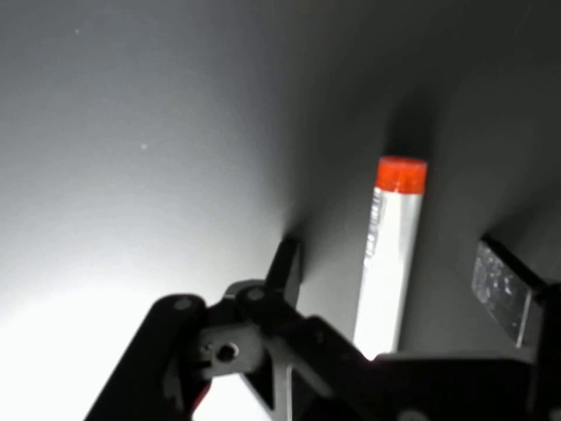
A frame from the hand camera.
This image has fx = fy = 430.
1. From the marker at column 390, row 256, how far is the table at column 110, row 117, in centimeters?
10.7 centimeters
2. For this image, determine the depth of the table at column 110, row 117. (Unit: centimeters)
14.9 centimeters
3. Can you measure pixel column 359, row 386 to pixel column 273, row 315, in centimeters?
3.7 centimeters
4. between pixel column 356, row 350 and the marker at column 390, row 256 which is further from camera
the marker at column 390, row 256
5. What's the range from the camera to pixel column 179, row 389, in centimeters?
9.6 centimeters
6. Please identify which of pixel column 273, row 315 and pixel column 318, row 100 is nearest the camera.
pixel column 273, row 315
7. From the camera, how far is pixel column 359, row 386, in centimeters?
7.5 centimeters
